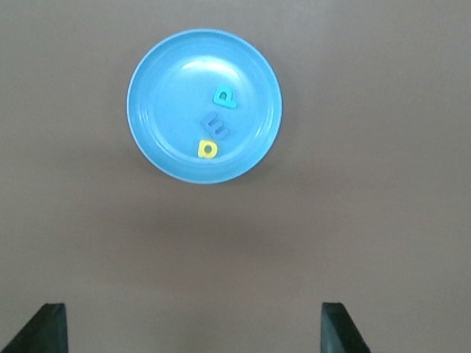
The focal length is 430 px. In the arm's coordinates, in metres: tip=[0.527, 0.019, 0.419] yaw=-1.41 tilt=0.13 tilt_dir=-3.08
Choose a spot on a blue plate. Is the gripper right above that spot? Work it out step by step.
Blue plate: pixel (203, 91)
Spot straight below the gripper: (218, 127)
Offset right in the image ≈ -0.019 m
Offset up in the image ≈ 0.047 m
Image right, in the arm's axes = (cos(yaw), sin(yaw)) = (cos(-1.41), sin(-1.41)) = (0.160, -0.987)
Image up, in the arm's axes = (-sin(yaw), cos(yaw)) = (0.987, 0.160)
Move = offset right * image right + offset up * image up = -0.019 * (0.160, -0.987) + 0.047 * (0.987, 0.160) = (0.043, 0.026) m
Goal = tip + move = (0.527, 0.019) + (0.043, 0.026) = (0.570, 0.045) m
Distance to move = sqrt(0.043^2 + 0.026^2) = 0.050 m
Lined up (within 0.02 m)? 0.050 >= 0.02, so no
